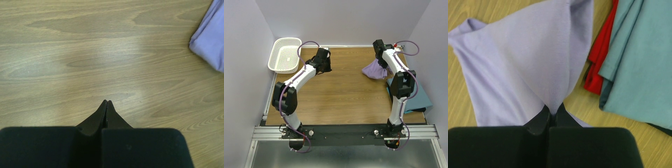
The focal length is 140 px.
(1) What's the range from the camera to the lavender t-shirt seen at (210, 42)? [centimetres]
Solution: 31.3
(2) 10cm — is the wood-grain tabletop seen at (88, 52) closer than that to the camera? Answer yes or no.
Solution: no
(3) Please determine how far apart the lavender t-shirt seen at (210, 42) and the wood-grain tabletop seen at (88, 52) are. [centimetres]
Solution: 28.0
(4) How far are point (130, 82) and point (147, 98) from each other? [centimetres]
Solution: 5.6
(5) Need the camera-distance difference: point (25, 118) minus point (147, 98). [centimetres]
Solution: -6.7
